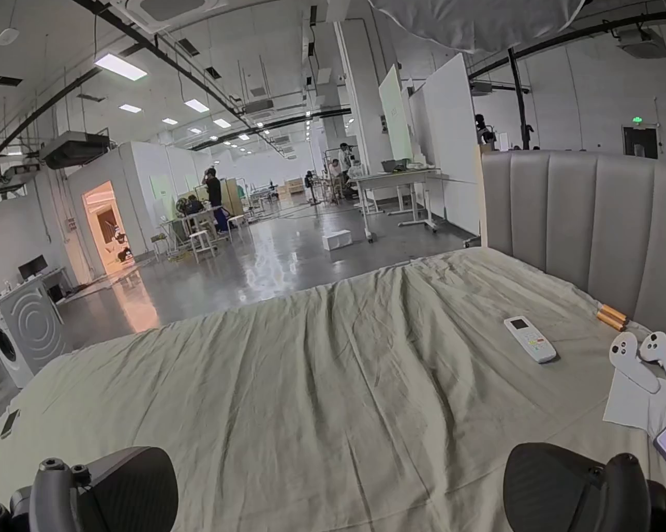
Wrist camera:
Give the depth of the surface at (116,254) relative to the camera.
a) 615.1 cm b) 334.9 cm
a
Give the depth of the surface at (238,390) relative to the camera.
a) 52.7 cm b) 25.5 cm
a
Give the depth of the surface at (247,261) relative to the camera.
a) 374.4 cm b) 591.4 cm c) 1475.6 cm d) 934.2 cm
a
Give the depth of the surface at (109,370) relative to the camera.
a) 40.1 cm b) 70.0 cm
b
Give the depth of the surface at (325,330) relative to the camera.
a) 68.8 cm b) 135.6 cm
a
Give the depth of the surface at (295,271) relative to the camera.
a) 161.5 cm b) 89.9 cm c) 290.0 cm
c
